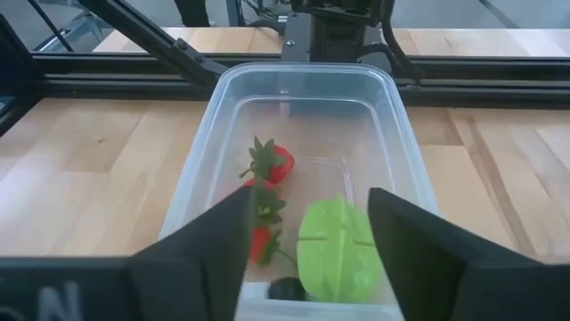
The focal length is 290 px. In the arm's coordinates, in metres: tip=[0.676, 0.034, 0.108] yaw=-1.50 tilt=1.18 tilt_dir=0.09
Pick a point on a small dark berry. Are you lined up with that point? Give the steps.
Small dark berry: pixel (287, 287)
Spot straight below the gripper: (308, 270)
Error right in the image ~ -0.012 m
Error up in the image ~ 0.007 m (as if seen from straight overhead; perspective puts the point's pixel below the landing spot)
Image right, in the arm's axes = (cos(yaw), sin(yaw)) = (cos(-1.50), sin(-1.50)) = (0.071, -0.997)
Image up, in the arm's axes = (-sin(yaw), cos(yaw)) = (0.997, 0.071)
Move = error right * image right + error up * image up = -0.012 * (0.071, -0.997) + 0.007 * (0.997, 0.071) = (0.006, 0.012) m
Goal = tip + move = (0.676, 0.034) + (0.006, 0.012) = (0.682, 0.046) m
Length of the move = sqrt(0.006**2 + 0.012**2) = 0.013 m
Lined up (within 0.02 m)? 0.013 < 0.02, so yes
